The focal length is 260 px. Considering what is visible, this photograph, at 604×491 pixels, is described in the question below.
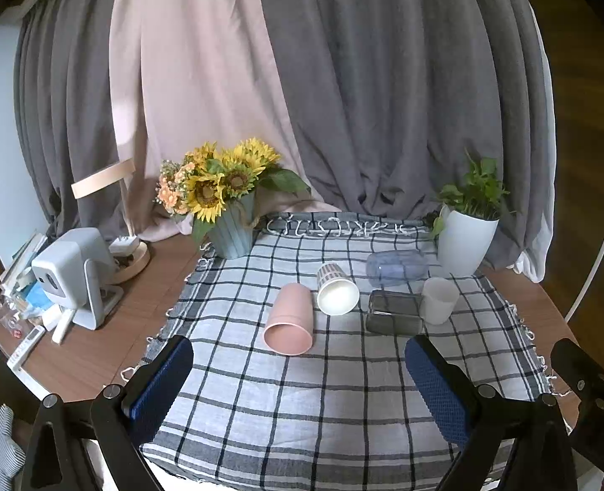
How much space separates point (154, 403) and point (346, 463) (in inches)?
11.10

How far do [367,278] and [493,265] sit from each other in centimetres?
36.4

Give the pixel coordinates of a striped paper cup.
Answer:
[336,289]

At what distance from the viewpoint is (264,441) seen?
0.255m

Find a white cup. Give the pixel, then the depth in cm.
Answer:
[439, 300], 38.2 cm

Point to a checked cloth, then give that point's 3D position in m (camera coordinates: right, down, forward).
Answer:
[302, 399], at (0.001, 0.212, 0.313)

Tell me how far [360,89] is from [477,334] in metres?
0.566

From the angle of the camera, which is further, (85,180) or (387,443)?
(85,180)

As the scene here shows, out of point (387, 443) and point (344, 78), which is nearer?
point (387, 443)

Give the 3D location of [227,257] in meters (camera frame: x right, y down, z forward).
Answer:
(-0.186, 0.028, 0.626)

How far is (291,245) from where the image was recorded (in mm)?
666

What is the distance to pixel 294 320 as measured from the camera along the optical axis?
35.6cm

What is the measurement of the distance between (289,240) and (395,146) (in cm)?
36.8

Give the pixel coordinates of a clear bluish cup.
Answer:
[396,265]

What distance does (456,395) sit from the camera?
0.062 metres

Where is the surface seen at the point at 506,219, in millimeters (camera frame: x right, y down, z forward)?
(521, -76, 503)

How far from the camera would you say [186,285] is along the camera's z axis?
538 millimetres

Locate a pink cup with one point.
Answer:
(289, 324)

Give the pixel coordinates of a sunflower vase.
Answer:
[233,230]

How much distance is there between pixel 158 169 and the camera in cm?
69.2

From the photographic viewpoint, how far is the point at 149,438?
57 millimetres

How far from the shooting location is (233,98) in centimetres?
55.0

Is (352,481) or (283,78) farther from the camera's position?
(283,78)
